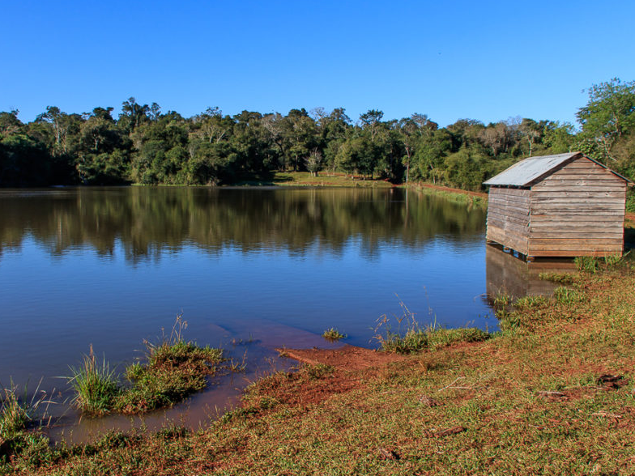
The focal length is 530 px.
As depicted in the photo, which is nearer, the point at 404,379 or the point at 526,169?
the point at 404,379

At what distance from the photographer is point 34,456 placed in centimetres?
560

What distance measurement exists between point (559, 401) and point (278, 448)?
11.0 feet

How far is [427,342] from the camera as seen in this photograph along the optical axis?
10285 millimetres

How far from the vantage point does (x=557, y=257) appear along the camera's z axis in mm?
19560

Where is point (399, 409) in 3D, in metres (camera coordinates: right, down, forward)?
(0.99, 2.07, 6.53)

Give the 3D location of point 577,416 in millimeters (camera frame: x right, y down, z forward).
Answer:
(2776, 1913, 5896)

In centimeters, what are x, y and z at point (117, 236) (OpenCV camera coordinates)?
(-1027, -6, 2668)

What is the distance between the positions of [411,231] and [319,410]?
987 inches

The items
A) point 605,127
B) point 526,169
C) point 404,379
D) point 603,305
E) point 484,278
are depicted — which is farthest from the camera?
point 605,127

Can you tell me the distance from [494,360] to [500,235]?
15096mm

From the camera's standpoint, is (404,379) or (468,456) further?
(404,379)

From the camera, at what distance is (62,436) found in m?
6.51

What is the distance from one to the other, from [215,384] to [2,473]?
12.0 ft

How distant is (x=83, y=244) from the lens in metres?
24.0

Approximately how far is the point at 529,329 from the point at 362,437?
6.28 meters

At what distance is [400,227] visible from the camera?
109 ft

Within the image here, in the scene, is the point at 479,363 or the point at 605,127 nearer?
the point at 479,363

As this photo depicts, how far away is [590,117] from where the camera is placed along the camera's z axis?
49.1 meters

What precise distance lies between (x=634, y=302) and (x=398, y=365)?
245 inches

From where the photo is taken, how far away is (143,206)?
45958mm

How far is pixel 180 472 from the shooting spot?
515 centimetres

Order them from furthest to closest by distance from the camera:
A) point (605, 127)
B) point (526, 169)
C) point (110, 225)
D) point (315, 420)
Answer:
1. point (605, 127)
2. point (110, 225)
3. point (526, 169)
4. point (315, 420)
